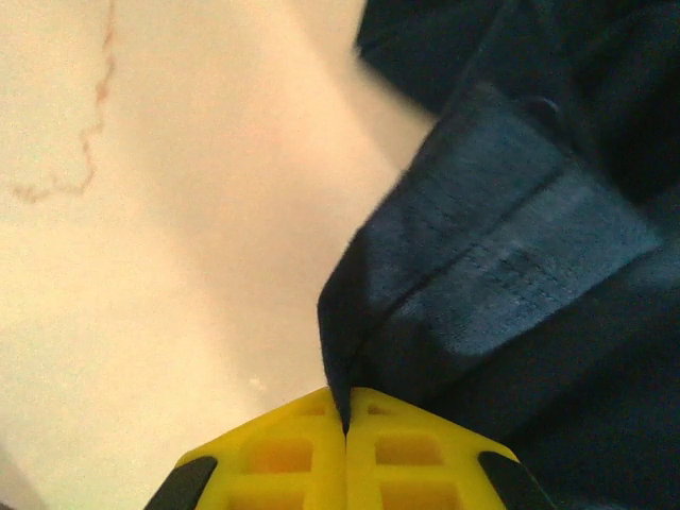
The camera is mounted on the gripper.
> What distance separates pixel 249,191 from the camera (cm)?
17
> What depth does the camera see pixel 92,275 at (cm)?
18
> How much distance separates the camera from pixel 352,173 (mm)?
163
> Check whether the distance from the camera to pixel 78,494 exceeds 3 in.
Yes.
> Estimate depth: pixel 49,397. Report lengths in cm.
19
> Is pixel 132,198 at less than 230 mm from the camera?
Yes.
